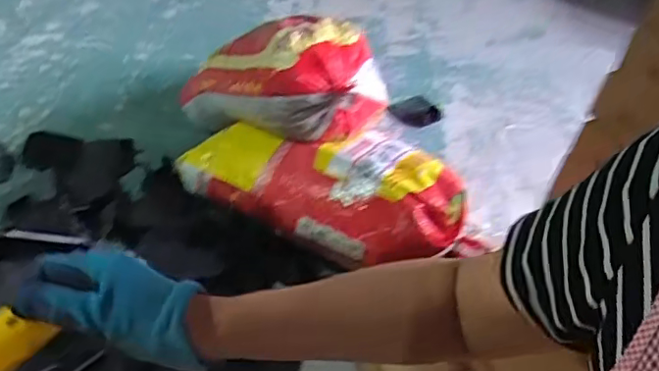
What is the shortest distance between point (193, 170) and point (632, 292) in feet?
3.237

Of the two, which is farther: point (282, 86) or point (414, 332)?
point (282, 86)

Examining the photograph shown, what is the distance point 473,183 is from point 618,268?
97.6cm

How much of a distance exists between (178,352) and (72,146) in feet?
3.586

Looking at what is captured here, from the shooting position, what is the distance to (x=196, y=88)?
1.296 m

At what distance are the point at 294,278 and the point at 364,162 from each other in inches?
10.37

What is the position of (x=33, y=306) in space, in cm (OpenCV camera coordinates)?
(-19.0, 7.8, 36.5)

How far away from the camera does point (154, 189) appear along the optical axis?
117.3 centimetres

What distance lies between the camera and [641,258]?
0.276 meters

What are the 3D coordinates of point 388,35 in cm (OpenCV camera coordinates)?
(17.1, -43.2, 163.7)

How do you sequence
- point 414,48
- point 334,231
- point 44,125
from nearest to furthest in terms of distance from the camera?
point 334,231, point 44,125, point 414,48

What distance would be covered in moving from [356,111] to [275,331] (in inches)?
26.11

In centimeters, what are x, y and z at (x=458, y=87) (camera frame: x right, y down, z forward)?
(35.5, -26.9, 156.2)

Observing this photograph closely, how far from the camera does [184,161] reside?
118.7cm

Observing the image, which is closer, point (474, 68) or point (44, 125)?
point (44, 125)

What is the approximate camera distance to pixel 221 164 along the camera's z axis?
1157 millimetres

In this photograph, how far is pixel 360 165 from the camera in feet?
3.362

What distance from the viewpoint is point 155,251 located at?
41.35 inches

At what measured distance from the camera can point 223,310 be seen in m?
0.404

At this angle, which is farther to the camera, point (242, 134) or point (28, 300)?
point (242, 134)

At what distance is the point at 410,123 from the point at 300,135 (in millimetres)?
436

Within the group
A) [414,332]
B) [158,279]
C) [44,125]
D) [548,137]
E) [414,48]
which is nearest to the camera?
[158,279]

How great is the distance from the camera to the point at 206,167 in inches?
45.66
